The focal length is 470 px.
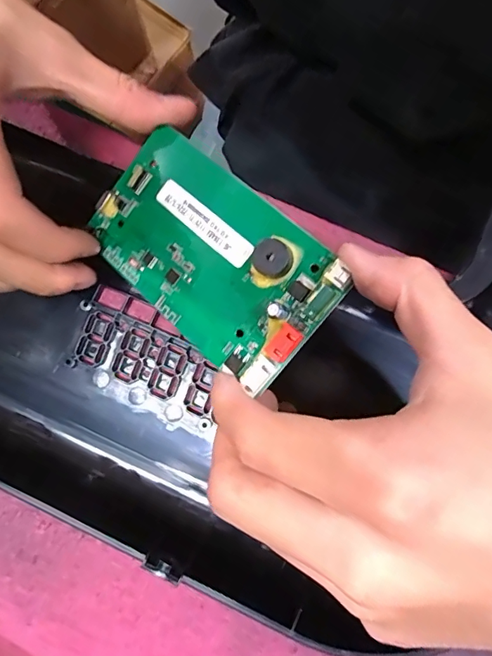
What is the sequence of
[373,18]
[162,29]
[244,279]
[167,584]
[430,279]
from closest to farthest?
[430,279] → [244,279] → [167,584] → [373,18] → [162,29]

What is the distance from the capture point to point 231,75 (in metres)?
0.400

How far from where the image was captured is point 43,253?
17.8 cm

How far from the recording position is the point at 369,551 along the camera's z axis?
110mm

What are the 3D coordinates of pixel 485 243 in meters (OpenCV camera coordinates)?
(0.106, -0.038, 0.210)

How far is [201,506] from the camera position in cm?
21.6

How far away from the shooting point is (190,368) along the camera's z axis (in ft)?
0.737

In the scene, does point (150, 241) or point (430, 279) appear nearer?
point (430, 279)

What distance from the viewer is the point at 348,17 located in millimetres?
289

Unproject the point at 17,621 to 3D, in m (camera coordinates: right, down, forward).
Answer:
(-0.105, 0.135, 0.219)

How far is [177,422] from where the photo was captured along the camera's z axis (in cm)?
22.2

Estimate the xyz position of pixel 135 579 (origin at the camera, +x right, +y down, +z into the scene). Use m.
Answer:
(-0.051, 0.116, 0.218)

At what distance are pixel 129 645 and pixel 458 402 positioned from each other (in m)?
0.189

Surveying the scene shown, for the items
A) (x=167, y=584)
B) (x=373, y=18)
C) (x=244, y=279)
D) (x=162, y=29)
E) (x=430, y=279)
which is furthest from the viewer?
(x=162, y=29)

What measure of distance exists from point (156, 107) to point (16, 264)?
8.4cm

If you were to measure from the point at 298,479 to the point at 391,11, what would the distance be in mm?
273

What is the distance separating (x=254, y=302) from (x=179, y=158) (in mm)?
69

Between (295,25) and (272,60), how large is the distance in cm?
5.5

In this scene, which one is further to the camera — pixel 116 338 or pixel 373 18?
pixel 373 18

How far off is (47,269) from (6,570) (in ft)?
0.474

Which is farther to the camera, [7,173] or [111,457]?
[111,457]

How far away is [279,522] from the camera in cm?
12.9

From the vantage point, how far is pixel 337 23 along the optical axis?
29.7 centimetres
